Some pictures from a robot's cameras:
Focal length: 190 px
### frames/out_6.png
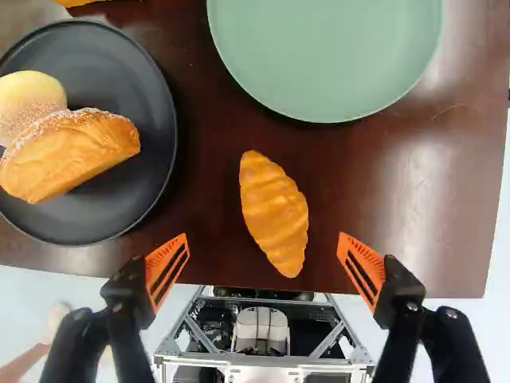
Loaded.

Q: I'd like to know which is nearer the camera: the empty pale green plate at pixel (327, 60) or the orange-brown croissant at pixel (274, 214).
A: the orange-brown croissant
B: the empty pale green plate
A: A: the orange-brown croissant
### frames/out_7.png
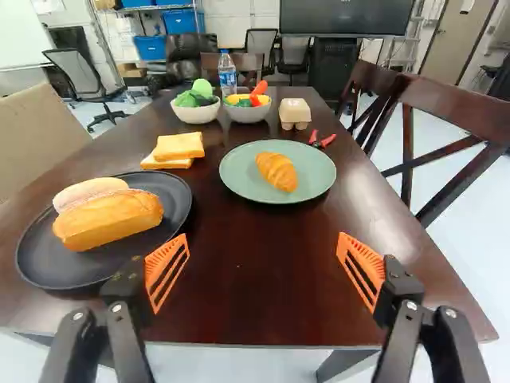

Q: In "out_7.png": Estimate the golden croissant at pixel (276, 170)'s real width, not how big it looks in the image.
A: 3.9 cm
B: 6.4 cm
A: B: 6.4 cm
